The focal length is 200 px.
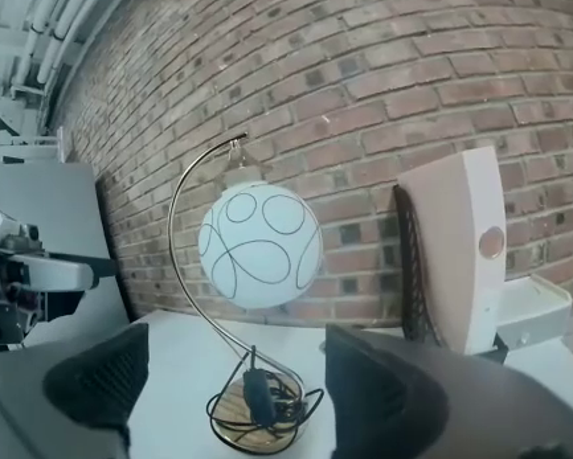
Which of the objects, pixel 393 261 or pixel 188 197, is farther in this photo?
pixel 188 197

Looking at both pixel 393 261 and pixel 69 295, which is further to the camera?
pixel 393 261

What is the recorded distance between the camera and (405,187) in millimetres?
327

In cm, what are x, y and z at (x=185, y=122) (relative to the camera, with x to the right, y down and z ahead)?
(-29.0, -33.3, 51.0)

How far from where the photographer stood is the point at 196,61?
459mm

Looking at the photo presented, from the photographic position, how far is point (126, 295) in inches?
31.36

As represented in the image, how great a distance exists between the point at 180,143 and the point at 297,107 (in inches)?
14.44

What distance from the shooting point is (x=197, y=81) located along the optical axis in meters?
0.472

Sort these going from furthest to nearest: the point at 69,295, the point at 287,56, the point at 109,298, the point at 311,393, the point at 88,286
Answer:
the point at 109,298, the point at 287,56, the point at 311,393, the point at 69,295, the point at 88,286

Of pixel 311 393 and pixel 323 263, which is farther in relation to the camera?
pixel 323 263

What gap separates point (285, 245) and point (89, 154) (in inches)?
51.21

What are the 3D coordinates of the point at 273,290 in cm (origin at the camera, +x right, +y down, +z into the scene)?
(-1.0, 5.1, 16.4)

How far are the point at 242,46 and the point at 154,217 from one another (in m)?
0.626

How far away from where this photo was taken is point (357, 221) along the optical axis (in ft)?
1.403

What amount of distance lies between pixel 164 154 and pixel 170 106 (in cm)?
16.3

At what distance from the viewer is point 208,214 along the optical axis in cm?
18.1

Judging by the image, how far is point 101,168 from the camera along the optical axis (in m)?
0.706

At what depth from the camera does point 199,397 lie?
0.284 m

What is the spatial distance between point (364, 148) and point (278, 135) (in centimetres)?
19.0

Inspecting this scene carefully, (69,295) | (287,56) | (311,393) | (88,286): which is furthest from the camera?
(287,56)

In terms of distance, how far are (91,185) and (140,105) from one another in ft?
1.475

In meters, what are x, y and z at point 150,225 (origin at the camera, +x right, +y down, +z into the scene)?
(-0.509, -0.017, 0.636)

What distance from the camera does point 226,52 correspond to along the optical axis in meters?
0.430
